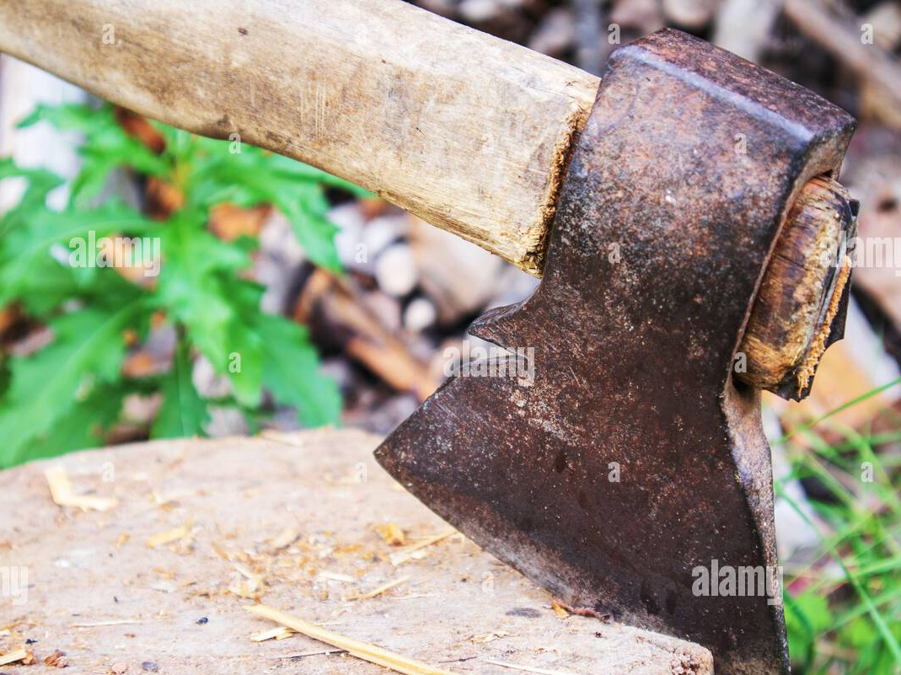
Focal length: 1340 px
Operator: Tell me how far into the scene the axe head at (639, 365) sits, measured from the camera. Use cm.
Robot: The axe head at (639, 365) sits about 34.0 centimeters away.
